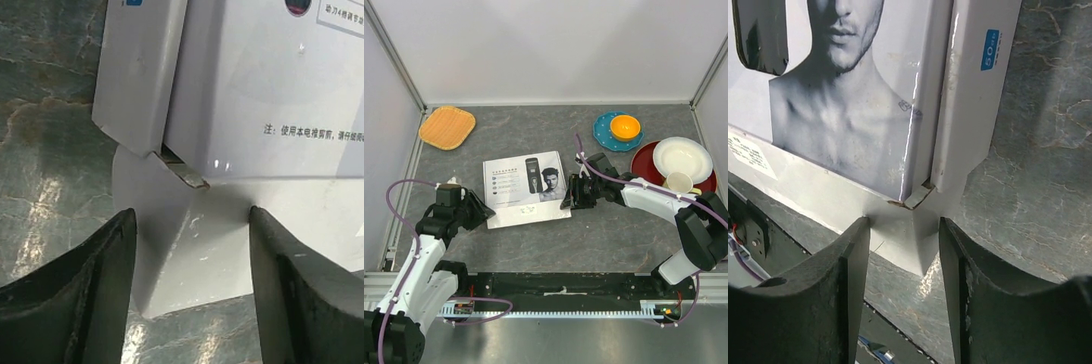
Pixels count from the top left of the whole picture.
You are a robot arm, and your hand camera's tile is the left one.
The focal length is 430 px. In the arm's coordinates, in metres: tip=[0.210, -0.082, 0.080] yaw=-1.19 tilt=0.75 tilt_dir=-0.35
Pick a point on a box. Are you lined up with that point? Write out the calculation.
Box: at (321, 66)
Spot straight below the gripper: (192, 218)
Gap right in the picture ≈ 0.051 m
Gap up in the picture ≈ 0.050 m
Picture right, in the arm's axes = (cos(yaw), sin(yaw)) = (cos(-1.19), sin(-1.19)) = (0.372, -0.928)
Picture up, in the arm's axes = (-sin(yaw), cos(yaw)) = (0.928, 0.372)
Move = gap right × picture right + gap up × picture up = 0.051 × (0.372, -0.928) + 0.050 × (0.928, 0.372) = (0.065, -0.029) m
New position = tip + move = (0.210, -0.082) + (0.065, -0.029) = (0.275, -0.111) m
Distance to move = √(0.065² + (-0.029)²) = 0.071 m
Lined up (within 0.02 m)? 0.071 ≥ 0.02, so no
